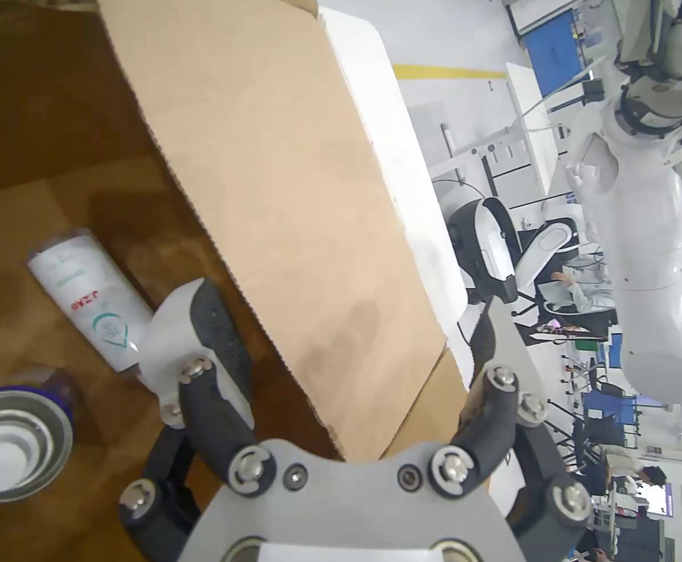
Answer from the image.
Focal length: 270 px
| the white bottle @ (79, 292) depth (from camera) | 16.1 cm |
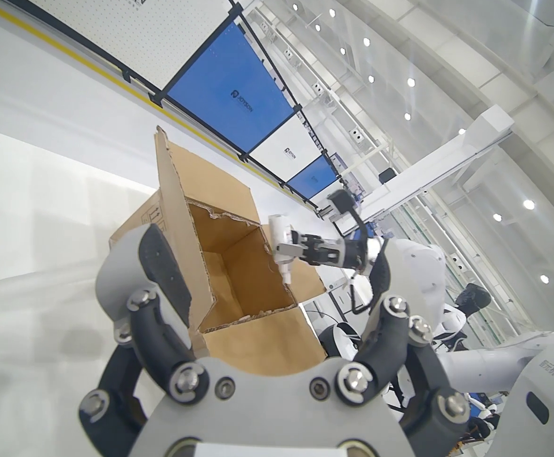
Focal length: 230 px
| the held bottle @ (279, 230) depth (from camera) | 42.9 cm |
